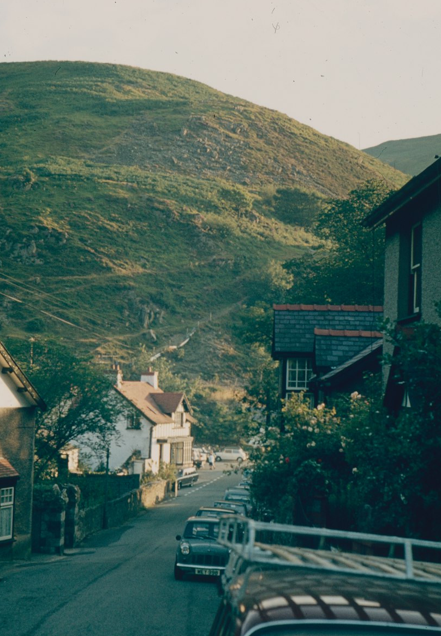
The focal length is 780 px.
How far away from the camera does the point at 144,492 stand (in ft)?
151

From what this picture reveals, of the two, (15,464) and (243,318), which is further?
(243,318)

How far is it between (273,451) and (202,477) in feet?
172

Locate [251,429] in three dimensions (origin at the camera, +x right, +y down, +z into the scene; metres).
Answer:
(0.90, 3.18, 22.27)

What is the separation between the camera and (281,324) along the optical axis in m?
28.1

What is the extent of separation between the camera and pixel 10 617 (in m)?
13.6

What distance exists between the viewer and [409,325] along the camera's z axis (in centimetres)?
1437

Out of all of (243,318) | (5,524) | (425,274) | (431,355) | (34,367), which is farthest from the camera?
(243,318)

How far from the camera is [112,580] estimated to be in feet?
60.7

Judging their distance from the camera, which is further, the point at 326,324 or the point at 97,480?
the point at 97,480

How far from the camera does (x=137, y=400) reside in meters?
63.1

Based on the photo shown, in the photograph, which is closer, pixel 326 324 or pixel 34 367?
pixel 326 324

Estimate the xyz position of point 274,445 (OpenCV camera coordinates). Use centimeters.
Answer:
(132, 311, 1902)

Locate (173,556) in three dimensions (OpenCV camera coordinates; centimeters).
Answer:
(-148, 754, 2464)

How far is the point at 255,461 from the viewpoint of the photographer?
823 inches

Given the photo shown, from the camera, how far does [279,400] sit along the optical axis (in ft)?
106

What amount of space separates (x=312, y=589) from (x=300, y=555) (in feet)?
0.97

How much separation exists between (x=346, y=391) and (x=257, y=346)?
30.5 metres

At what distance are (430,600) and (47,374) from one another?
38.7 m

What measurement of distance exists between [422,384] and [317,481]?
9.74m

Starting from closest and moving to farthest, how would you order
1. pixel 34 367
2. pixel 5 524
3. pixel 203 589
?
pixel 203 589 → pixel 5 524 → pixel 34 367

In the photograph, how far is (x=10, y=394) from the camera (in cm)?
2579

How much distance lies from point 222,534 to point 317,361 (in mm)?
19690
